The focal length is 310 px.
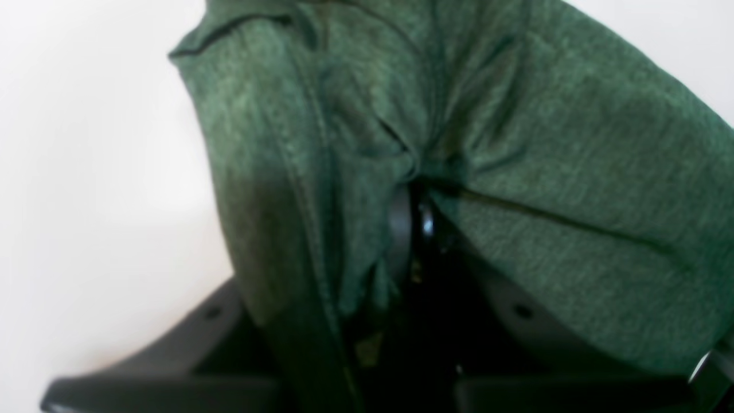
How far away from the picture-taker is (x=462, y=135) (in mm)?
103

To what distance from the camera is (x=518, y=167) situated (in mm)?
106

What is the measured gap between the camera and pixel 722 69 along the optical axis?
127 millimetres

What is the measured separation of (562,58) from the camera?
10.5cm

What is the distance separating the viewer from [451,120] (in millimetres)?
103

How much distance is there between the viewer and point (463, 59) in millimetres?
101
